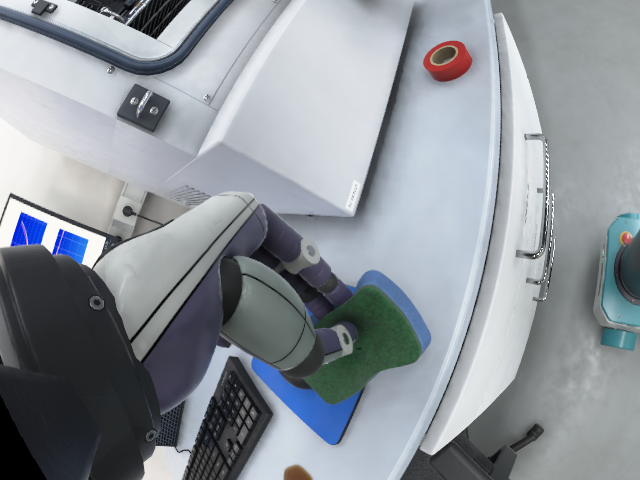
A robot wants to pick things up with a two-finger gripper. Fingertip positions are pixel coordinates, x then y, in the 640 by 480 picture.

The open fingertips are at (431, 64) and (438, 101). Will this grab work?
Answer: No

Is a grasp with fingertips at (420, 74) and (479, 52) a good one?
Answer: Yes

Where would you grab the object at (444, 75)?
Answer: [[423, 77], [476, 49]]

